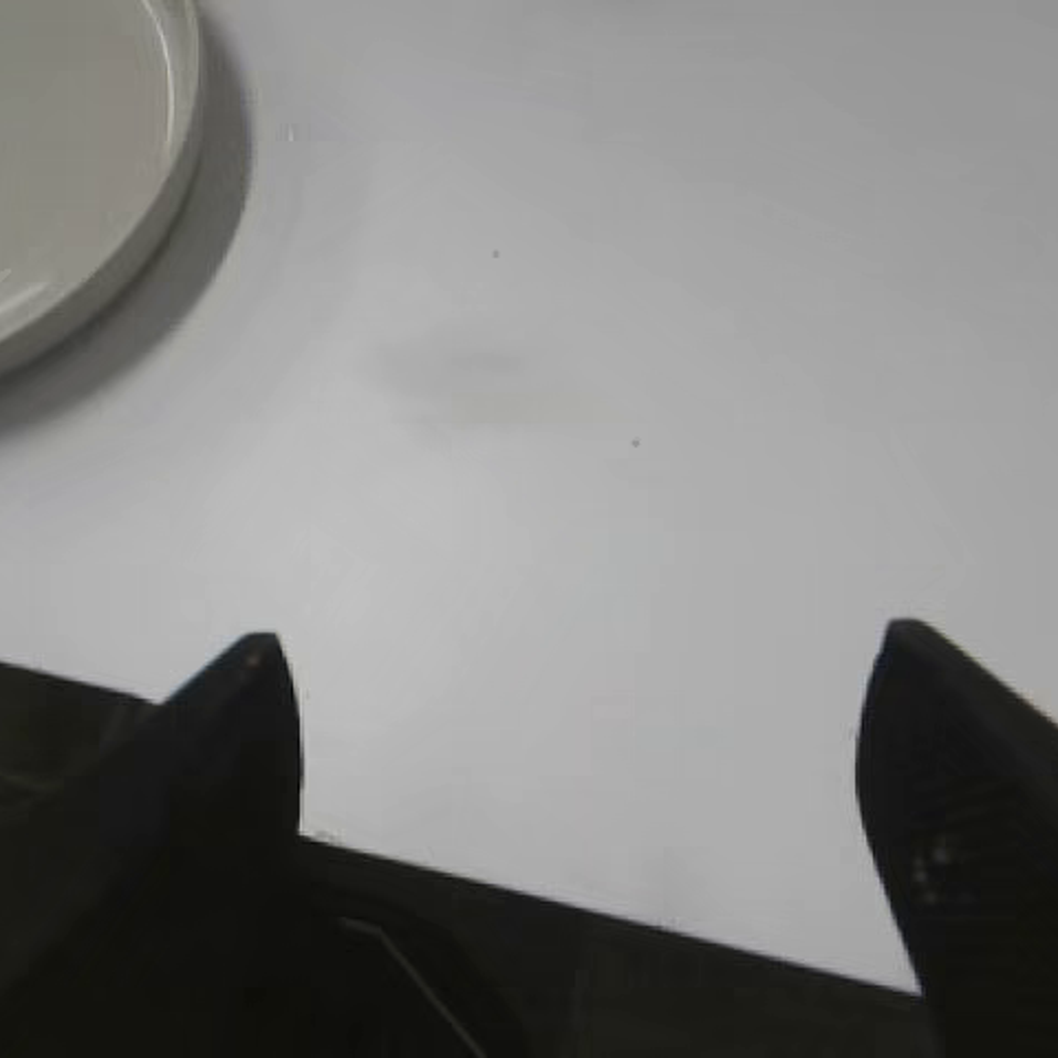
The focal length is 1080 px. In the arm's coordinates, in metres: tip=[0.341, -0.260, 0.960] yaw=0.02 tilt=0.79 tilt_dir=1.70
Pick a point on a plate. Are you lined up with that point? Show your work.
Plate: at (20, 197)
Going straight down, the gripper lands at: (644, 819)
Offset right in the image ≈ -0.189 m
Offset up in the image ≈ 0.189 m
Image right, in the arm's axes = (cos(yaw), sin(yaw)) = (cos(0.02), sin(0.02)) = (1.000, 0.020)
Image up, in the arm's axes = (-sin(yaw), cos(yaw)) = (-0.020, 1.000)
Move = offset right · image right + offset up · image up = -0.189 · (1.000, 0.020) + 0.189 · (-0.020, 1.000) = (-0.193, 0.185) m
Target = tip + move = (0.341, -0.260) + (-0.193, 0.185) = (0.148, -0.075) m
Length of the move = √((-0.193)² + 0.185²) = 0.267 m
Lined up (within 0.02 m)? 0.267 ≥ 0.02, so no
